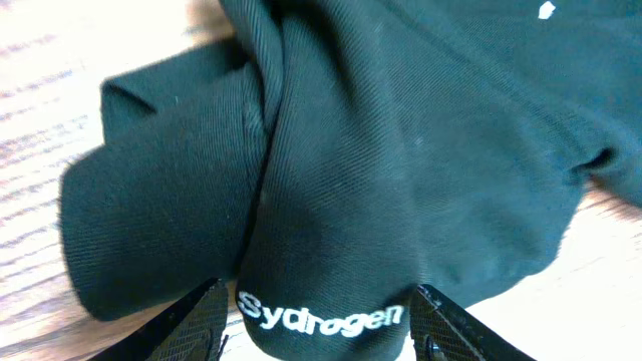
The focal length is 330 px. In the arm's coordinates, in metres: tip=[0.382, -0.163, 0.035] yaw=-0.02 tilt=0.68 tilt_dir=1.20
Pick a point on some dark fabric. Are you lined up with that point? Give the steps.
Dark fabric: pixel (368, 160)
Spot straight below the gripper: (319, 296)
Offset right in the image ≈ 0.005 m
Offset up in the image ≈ 0.036 m
Image right, in the arm's axes = (cos(yaw), sin(yaw)) = (cos(-0.02), sin(-0.02)) = (1.000, -0.020)
Image up, in the arm's axes = (-sin(yaw), cos(yaw)) = (0.020, 1.000)
Move = offset right * image right + offset up * image up = 0.005 * (1.000, -0.020) + 0.036 * (0.020, 1.000) = (0.006, 0.036) m
New position = tip + move = (0.382, -0.163) + (0.006, 0.036) = (0.388, -0.127) m
Distance to move = sqrt(0.006^2 + 0.036^2) = 0.036 m
Lined up (within 0.02 m)? 0.036 >= 0.02, so no
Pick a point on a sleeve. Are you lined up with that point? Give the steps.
Sleeve: pixel (156, 192)
Spot straight below the gripper: (319, 296)
Offset right in the image ≈ -0.047 m
Offset up in the image ≈ 0.028 m
Image right, in the arm's axes = (cos(yaw), sin(yaw)) = (cos(-0.02), sin(-0.02)) = (1.000, -0.020)
Image up, in the arm's axes = (-sin(yaw), cos(yaw)) = (0.020, 1.000)
Move = offset right * image right + offset up * image up = -0.047 * (1.000, -0.020) + 0.028 * (0.020, 1.000) = (-0.046, 0.029) m
New position = tip + move = (0.382, -0.163) + (-0.046, 0.029) = (0.336, -0.134) m
Distance to move = sqrt((-0.046)^2 + 0.029^2) = 0.054 m
Lined up (within 0.02 m)? 0.054 >= 0.02, so no
